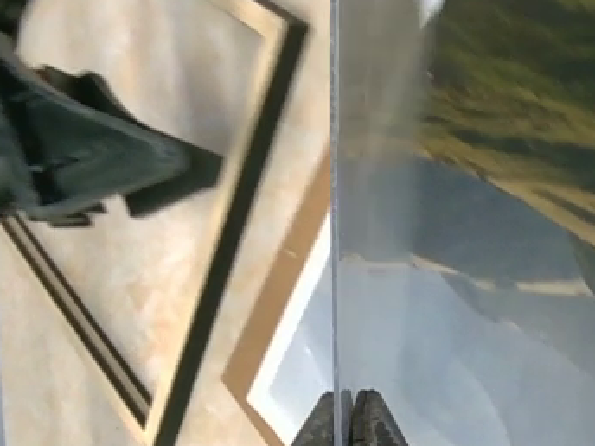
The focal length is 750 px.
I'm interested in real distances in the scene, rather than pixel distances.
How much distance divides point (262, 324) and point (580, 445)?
0.747ft

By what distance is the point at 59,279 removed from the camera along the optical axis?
726 mm

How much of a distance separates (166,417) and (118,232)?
16.5cm

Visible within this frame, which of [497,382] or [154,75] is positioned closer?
[497,382]

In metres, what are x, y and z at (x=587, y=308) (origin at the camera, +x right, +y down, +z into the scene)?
(0.125, 0.036, 0.310)

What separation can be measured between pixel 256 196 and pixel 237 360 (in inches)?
4.32

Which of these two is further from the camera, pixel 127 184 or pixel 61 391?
pixel 61 391

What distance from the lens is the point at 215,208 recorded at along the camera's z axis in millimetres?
512

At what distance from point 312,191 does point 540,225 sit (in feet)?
0.517

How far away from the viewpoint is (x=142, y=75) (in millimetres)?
607

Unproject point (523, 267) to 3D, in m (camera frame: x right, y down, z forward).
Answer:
(0.104, 0.020, 0.335)

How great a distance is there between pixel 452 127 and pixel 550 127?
5.5cm

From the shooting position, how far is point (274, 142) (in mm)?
482

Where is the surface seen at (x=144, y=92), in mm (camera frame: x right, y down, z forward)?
(-116, -99, 604)

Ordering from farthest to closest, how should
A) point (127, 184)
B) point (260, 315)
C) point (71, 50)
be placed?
point (71, 50) → point (260, 315) → point (127, 184)

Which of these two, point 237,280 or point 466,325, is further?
point 237,280

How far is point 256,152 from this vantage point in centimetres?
48.6

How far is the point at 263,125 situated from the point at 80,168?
11.9 centimetres

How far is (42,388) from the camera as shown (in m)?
0.767

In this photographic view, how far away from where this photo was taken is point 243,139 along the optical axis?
0.487m

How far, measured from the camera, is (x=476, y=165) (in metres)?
0.356

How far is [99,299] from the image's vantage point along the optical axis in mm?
667

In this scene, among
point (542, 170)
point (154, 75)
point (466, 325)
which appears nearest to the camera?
point (542, 170)
